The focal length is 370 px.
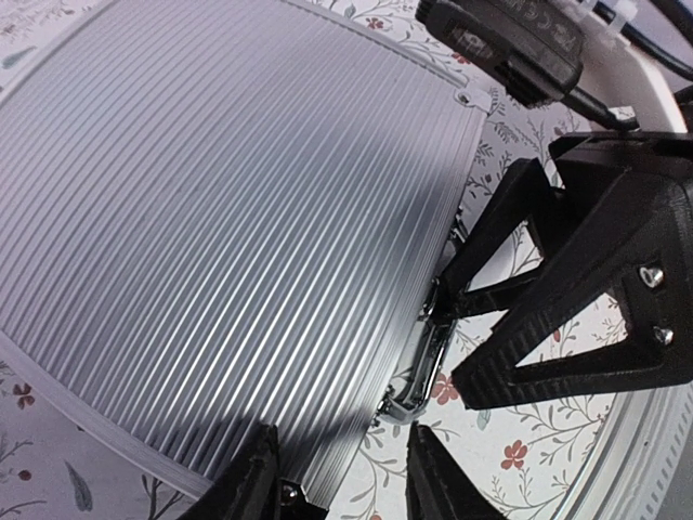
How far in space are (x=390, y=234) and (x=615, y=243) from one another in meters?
0.07

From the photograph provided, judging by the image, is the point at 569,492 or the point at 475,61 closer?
the point at 475,61

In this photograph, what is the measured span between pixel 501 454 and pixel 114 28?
0.965ft

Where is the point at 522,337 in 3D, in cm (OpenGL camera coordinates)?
(4.7, -2.2, -8.8)

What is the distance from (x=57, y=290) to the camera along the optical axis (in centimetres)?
9.3

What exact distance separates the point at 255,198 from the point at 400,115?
0.07m

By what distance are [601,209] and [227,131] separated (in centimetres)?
12.2

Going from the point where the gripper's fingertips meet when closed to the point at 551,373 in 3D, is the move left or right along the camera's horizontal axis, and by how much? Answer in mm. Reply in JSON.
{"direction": "right", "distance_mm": 61}

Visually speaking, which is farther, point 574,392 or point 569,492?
point 569,492

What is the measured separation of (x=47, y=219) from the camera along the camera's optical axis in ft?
0.32

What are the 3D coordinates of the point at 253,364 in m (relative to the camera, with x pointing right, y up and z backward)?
(-0.026, -0.032, -0.102)

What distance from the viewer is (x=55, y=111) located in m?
0.11

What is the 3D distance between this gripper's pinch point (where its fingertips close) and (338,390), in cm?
1.6

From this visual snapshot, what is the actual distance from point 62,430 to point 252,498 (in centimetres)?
13.5

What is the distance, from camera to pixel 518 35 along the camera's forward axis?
82 mm

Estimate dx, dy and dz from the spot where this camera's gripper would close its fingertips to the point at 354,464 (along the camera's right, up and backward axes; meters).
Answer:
(0.005, -0.046, -0.061)

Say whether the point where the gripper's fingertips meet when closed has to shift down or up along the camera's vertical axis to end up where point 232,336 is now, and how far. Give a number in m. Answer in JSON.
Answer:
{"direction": "up", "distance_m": 0.028}

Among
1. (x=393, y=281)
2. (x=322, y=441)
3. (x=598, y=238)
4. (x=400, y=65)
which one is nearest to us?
(x=598, y=238)

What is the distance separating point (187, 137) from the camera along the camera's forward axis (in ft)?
0.39

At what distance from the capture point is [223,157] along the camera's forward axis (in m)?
0.12

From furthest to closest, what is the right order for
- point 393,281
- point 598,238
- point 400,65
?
point 400,65 > point 393,281 > point 598,238

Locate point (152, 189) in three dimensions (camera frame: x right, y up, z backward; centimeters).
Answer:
(-6.3, 2.2, -11.0)

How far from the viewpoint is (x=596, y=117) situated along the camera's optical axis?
10.0cm

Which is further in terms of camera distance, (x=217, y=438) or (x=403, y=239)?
(x=403, y=239)

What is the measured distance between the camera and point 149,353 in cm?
9.5

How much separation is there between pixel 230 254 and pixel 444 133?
10.0 cm

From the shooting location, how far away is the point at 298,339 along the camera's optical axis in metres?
0.11
